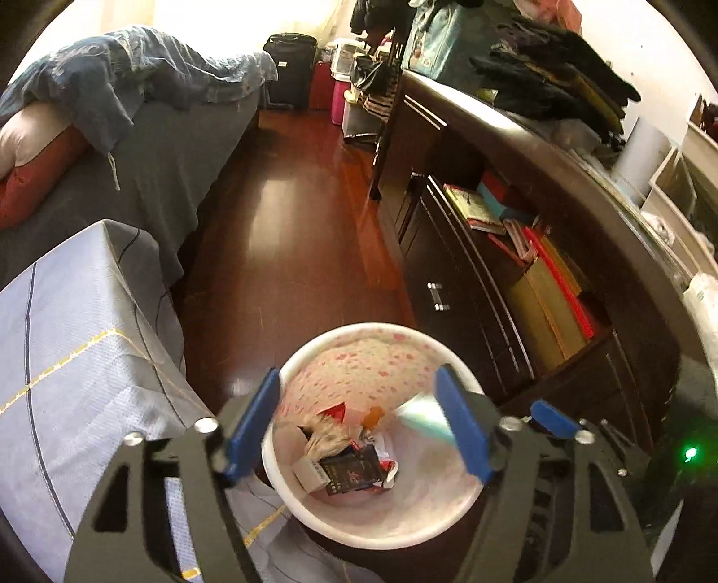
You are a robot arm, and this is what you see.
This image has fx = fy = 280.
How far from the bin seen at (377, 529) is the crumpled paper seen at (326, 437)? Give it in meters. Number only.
0.18
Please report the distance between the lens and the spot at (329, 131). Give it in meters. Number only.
1.75
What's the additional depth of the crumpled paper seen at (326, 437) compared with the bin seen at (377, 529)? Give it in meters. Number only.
0.17
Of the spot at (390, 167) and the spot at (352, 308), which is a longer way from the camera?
spot at (390, 167)
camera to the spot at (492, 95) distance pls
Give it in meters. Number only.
0.45
